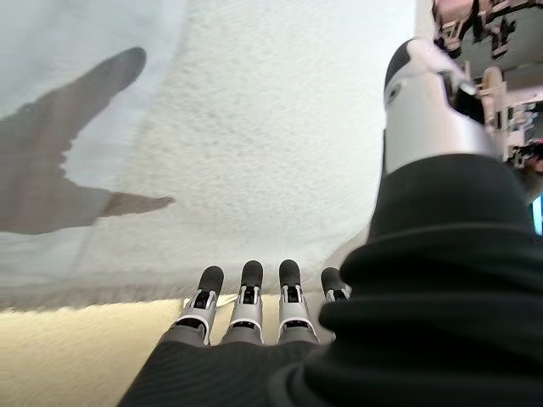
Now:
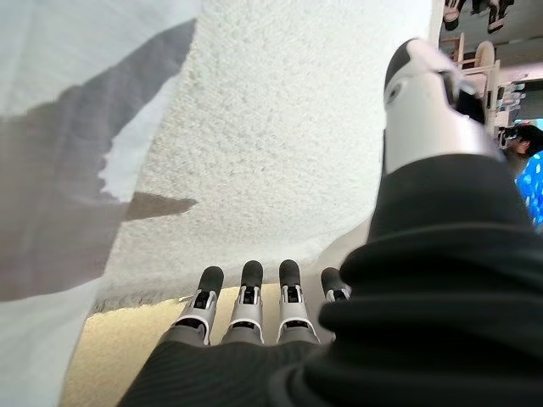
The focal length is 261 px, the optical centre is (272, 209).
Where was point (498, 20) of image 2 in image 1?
[501, 47]
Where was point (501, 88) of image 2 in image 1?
[510, 108]
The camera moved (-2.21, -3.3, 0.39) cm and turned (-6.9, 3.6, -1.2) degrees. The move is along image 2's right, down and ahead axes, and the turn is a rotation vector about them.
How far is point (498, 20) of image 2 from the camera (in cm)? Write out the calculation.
In image 1: (501, 47)
Lens distortion: small
Without the rotation = (501, 47) rotated by (6.9, -3.6, 1.2) degrees = (495, 15)
Shift in y = 15 - 20 = -5 px, too small to triangulate
Depth by eye ≈ 168.1 cm
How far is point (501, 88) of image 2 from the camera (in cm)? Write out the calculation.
In image 1: (510, 108)
Lens distortion: small
Without the rotation = (510, 108) rotated by (6.9, -3.6, 1.2) degrees = (495, 82)
Shift in x = 495 - 501 = -6 px, too small to triangulate
Depth by eye ≈ 146.7 cm
